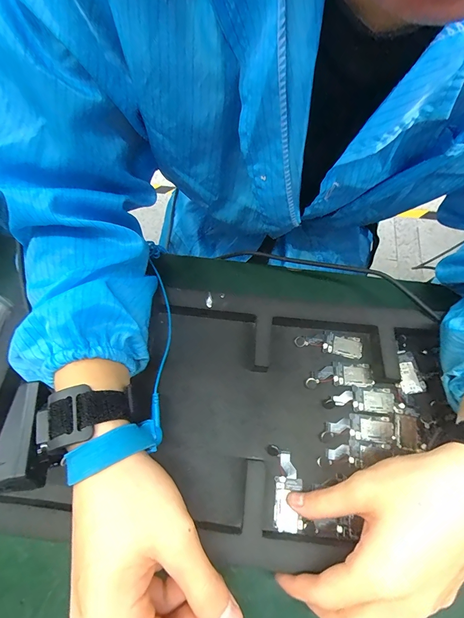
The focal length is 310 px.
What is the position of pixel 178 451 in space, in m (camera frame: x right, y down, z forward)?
(-0.046, 0.125, 0.269)

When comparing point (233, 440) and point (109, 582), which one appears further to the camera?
point (233, 440)

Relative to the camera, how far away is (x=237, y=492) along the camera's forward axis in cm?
25.8

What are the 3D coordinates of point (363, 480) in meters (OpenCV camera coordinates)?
(0.092, 0.120, 0.215)

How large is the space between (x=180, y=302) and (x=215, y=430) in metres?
0.125

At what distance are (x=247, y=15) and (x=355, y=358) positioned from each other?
0.906ft

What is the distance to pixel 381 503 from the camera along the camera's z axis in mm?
196

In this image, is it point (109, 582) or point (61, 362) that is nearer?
point (109, 582)

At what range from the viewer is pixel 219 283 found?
36.4 centimetres

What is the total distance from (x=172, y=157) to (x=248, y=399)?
22.7 centimetres

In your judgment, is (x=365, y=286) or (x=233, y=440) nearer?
(x=233, y=440)

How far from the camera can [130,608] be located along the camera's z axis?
0.508 feet

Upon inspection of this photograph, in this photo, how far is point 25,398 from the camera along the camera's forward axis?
22.9cm

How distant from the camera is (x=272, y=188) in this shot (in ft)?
0.848

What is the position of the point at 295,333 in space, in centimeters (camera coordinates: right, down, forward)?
(6.4, 2.5, 31.3)

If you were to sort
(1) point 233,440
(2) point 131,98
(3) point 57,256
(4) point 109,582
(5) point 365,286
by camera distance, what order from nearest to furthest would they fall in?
(4) point 109,582, (2) point 131,98, (3) point 57,256, (1) point 233,440, (5) point 365,286

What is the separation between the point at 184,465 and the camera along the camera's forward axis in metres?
0.265

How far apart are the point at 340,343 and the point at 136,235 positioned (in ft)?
0.723

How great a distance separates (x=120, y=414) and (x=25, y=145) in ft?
0.670

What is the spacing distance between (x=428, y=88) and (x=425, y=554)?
26.7cm

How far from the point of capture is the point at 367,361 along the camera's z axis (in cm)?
30.2

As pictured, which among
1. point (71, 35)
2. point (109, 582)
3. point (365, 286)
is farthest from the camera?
point (365, 286)

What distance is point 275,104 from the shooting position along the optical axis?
7.86 inches
